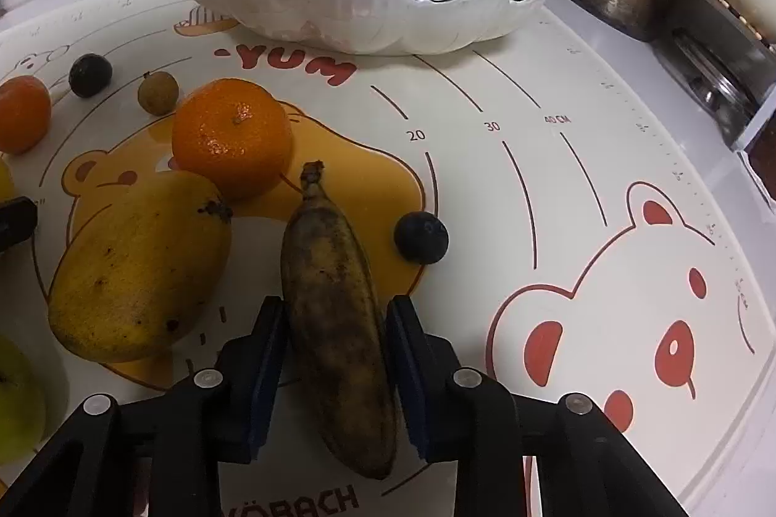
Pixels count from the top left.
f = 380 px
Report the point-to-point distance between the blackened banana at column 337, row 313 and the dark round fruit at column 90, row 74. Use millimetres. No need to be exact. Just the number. 195
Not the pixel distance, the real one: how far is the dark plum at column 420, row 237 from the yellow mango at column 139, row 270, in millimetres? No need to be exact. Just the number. 98
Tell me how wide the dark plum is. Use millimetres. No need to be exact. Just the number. 22
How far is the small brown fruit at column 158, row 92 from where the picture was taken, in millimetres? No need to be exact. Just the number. 173
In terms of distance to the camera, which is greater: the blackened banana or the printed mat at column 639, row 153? printed mat
